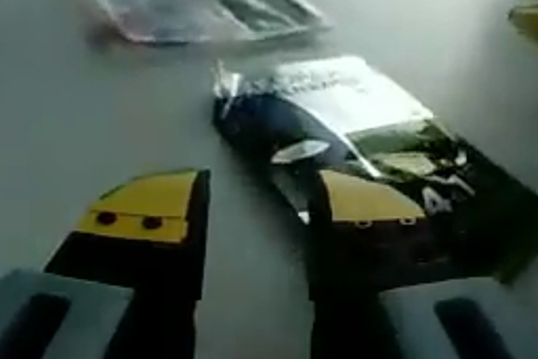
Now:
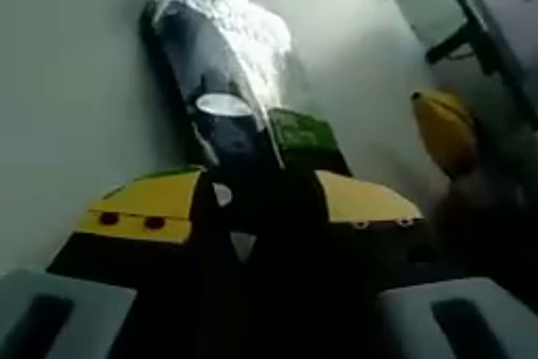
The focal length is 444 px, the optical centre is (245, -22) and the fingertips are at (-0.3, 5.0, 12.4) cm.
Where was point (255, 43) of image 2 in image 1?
[324, 89]
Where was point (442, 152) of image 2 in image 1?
out of view
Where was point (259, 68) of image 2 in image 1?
[332, 107]
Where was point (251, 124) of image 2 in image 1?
[331, 154]
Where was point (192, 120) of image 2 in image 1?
[279, 176]
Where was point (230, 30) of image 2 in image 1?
[294, 93]
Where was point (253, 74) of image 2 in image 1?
[325, 115]
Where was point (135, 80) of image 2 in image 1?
[226, 168]
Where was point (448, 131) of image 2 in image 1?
out of view
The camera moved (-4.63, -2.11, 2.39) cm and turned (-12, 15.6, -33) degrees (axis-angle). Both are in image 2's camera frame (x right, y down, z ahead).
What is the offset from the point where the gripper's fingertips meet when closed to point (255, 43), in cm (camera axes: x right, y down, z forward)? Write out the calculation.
Same point in image 1: (324, 89)
Lens distortion: small
Corrected for the turn = (324, 89) rotated by (12, -15.6, 33) degrees = (162, -11)
Disparity in x = 162 - 255 = -93 px
Pixels from centre = 162 - 245 = -83 px
Depth = (focal length * move right - pixels from centre * move ahead) / disparity = (444 * (-4.63) - (-83) * 2.39) / (-93) = (-2055.72 - (-198.37)) / (-93) = -1857.35 / (-93) = 20.0 cm
Right of the camera = (x - centre x) * depth / focal length = (255 - 245) * 20.0 / 444 = 0.5 cm
Down from the camera = (y - centre y) * depth / focal length = (43 - (-22)) * 20.0 / 444 = 2.9 cm
From the fingertips = (right, down, depth) - fingertips = (0.5, 2.9, 20.0) - (-0.3, 5.0, 12.4) = (0.8, -2.1, 7.6) cm
Would the fingertips close on that exact spot? no
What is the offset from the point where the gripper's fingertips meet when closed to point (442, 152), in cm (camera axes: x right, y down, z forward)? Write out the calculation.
Same point in image 1: out of view, so can't triangulate
Estimated depth ~ 26.0 cm
Right of the camera ~ 13.2 cm
Down from the camera ~ 11.7 cm
From the fingertips = (right, down, depth) - fingertips = (13.2, 11.7, 26.0) - (-0.3, 5.0, 12.4) = (13.5, 6.7, 13.6) cm
Would the fingertips close on that exact spot? no
